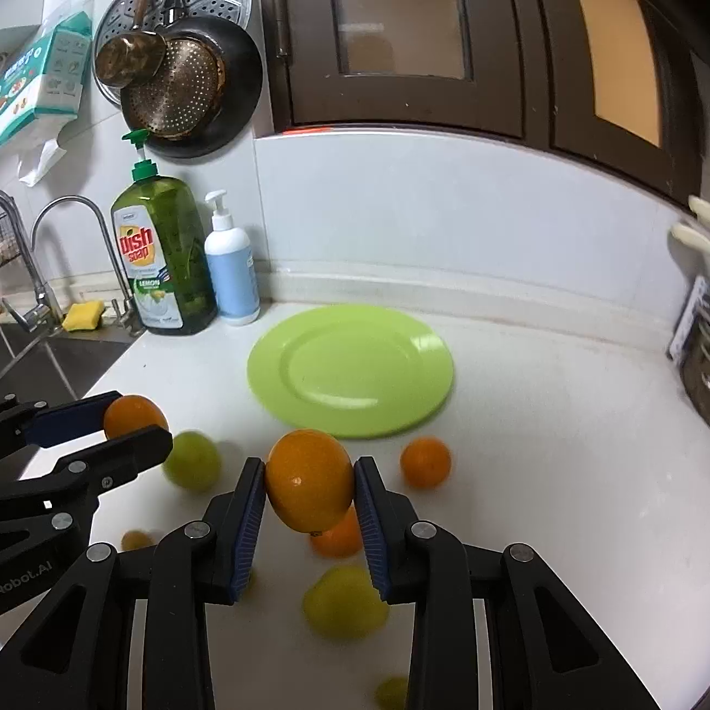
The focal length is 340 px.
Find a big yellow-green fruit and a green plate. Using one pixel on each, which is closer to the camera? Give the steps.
Big yellow-green fruit: pixel (342, 607), depth ≈ 15.1 cm
Green plate: pixel (342, 371), depth ≈ 36.5 cm
Depths: 15.1 < 36.5
Answer: big yellow-green fruit
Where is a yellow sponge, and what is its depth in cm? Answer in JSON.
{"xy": [84, 317], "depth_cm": 54.0}
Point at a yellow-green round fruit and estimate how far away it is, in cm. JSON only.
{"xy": [193, 464], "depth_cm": 24.1}
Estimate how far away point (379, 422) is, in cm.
29.0
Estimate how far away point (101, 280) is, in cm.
58.6
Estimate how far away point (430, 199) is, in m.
0.365
